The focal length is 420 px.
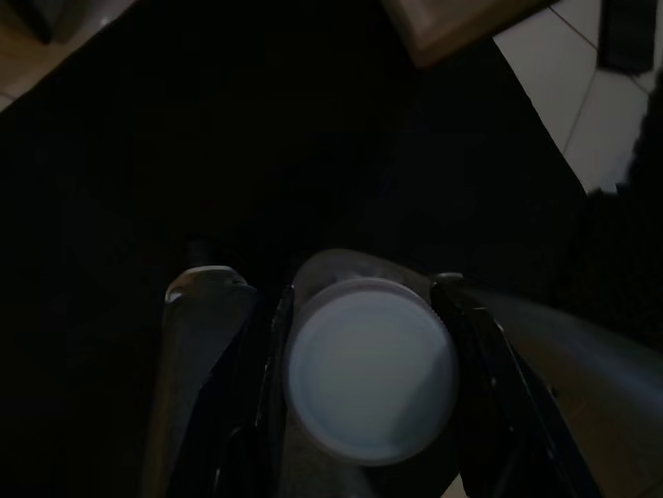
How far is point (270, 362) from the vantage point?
0.08 meters

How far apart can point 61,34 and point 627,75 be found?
1021 mm

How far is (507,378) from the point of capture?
0.07 metres

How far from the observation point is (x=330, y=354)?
0.08 metres

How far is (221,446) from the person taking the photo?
0.207 ft

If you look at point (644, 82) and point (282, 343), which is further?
point (644, 82)

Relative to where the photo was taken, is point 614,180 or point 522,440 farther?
point 614,180

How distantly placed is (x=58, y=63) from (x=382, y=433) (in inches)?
22.91

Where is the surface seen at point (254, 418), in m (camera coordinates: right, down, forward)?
(-0.013, 0.027, 0.067)

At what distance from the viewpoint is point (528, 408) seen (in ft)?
0.23

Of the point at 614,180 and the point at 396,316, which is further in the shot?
the point at 614,180

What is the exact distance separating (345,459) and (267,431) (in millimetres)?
22

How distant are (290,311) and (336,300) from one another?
0.02m

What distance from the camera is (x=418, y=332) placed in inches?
3.27

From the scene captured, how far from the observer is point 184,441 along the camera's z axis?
2.60 inches

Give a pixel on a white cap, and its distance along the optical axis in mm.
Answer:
(371, 369), 82 mm

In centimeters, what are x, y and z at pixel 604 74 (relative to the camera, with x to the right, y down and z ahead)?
(55.6, -36.0, 84.1)

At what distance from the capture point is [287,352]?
0.08 metres

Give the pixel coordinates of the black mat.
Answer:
[206,134]
